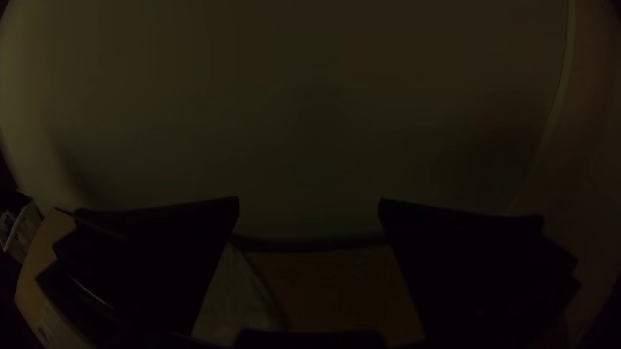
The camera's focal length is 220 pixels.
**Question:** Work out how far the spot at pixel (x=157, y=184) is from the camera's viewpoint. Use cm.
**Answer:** 30.5 cm

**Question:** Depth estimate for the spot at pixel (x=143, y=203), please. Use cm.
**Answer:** 32.9 cm

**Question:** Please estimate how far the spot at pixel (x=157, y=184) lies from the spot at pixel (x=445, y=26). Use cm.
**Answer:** 47.2 cm

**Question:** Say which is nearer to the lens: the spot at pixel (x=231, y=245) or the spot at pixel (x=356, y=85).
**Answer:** The spot at pixel (x=356, y=85)

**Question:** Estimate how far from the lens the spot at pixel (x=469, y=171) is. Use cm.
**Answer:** 32.1 cm

